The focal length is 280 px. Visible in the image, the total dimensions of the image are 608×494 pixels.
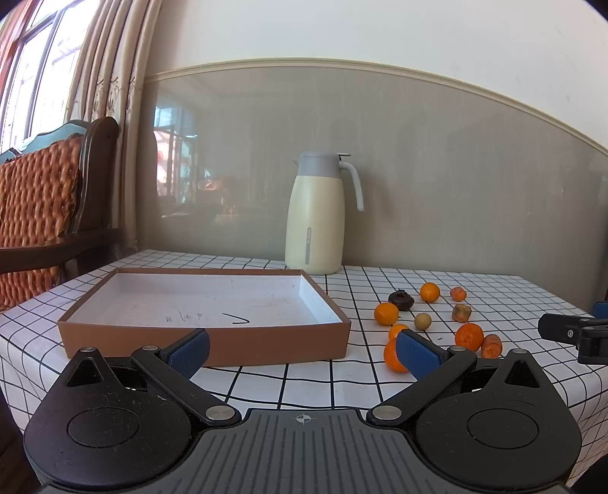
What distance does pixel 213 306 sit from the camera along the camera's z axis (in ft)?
1.377

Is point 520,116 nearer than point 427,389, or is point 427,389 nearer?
point 427,389

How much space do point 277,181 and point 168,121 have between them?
39.6cm

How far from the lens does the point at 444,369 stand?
79 millimetres

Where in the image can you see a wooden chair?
(45, 212)

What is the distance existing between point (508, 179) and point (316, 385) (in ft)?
2.736

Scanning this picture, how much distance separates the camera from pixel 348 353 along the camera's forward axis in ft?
1.067

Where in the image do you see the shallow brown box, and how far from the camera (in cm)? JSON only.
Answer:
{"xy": [253, 345], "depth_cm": 27.9}

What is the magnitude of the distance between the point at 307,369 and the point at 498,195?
2.552ft

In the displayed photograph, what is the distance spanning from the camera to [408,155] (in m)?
0.695

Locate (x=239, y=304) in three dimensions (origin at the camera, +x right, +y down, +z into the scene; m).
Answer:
(-0.101, 0.066, 0.436)

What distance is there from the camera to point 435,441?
0.156 feet

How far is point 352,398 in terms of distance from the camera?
0.243m

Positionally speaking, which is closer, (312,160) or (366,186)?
(312,160)

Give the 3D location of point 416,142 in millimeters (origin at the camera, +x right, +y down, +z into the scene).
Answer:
(306, -329, 685)

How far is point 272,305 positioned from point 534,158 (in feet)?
3.034

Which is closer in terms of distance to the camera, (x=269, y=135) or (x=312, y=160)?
(x=312, y=160)

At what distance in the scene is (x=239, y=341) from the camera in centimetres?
27.3

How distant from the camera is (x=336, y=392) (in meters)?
0.252

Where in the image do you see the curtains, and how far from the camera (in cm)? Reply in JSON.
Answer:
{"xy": [110, 76], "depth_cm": 60.5}
